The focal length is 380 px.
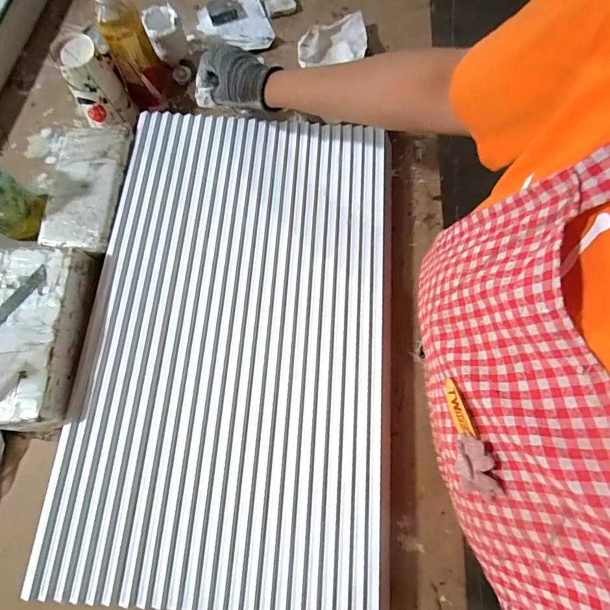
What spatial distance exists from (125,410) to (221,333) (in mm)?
181

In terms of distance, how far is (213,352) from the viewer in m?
0.62

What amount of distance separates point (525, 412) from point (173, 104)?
71.8 centimetres

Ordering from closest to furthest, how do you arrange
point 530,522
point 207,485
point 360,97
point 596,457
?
point 596,457 → point 530,522 → point 360,97 → point 207,485

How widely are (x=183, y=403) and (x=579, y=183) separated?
553 mm

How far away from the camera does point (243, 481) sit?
1.742 ft

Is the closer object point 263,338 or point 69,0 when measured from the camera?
point 263,338

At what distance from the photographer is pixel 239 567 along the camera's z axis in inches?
17.86

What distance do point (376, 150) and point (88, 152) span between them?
0.43m

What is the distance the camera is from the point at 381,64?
41.4 centimetres

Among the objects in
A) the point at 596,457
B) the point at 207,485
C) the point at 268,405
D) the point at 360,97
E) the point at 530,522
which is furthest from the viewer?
the point at 268,405

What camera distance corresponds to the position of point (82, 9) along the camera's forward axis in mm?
731

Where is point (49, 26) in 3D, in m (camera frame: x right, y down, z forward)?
(-0.473, -0.516, 0.703)

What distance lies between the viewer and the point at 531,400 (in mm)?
195

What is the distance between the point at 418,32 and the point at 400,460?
2.542ft

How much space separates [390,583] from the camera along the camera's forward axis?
45.9 centimetres

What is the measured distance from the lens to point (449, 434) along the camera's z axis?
24.2 cm

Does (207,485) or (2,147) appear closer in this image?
(207,485)

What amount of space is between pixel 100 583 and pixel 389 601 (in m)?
0.33

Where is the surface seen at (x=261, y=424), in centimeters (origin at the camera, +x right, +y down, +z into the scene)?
(-6.7, 18.2, 57.9)

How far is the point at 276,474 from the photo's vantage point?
54.1 centimetres

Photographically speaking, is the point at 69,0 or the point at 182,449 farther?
the point at 69,0

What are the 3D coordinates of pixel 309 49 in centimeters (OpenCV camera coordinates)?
(0.8, -46.0, 68.4)
